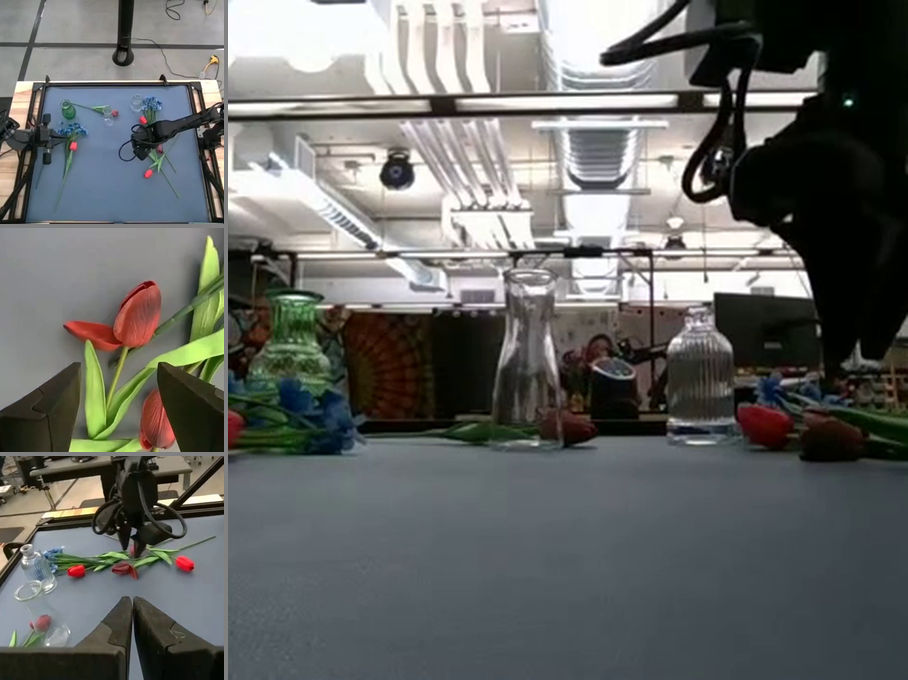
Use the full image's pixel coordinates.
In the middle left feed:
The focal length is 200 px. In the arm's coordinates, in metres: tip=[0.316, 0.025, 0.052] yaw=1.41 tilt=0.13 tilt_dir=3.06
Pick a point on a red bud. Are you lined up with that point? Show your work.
Red bud: pixel (139, 314)
Going straight down, the gripper lands at: (120, 349)
Error right in the image ≈ 0.012 m
Error up in the image ≈ 0.027 m
Image right, in the arm's axes = (cos(yaw), sin(yaw)) = (cos(1.41), sin(1.41)) = (0.160, 0.987)
Image up, in the arm's axes = (-sin(yaw), cos(yaw)) = (-0.987, 0.160)
Move = error right * image right + error up * image up = 0.012 * (0.160, 0.987) + 0.027 * (-0.987, 0.160) = (-0.025, 0.016) m
New position = tip + move = (0.316, 0.025) + (-0.025, 0.016) = (0.291, 0.041) m
Length of the move = sqrt((-0.025)^2 + 0.016^2) = 0.030 m
Lined up (within 0.02 m)? 0.030 >= 0.02, so no
